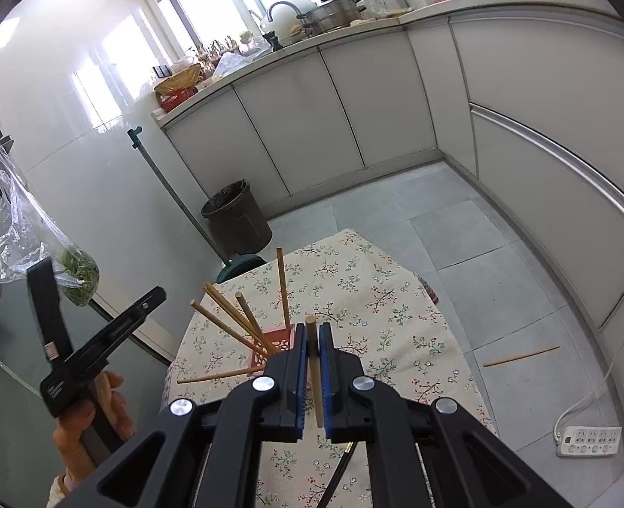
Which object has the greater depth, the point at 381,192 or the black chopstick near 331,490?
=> The point at 381,192, by depth.
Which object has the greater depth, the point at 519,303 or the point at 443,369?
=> The point at 519,303, by depth.
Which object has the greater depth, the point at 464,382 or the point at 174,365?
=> The point at 174,365, by depth.
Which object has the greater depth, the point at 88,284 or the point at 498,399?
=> The point at 498,399, by depth.
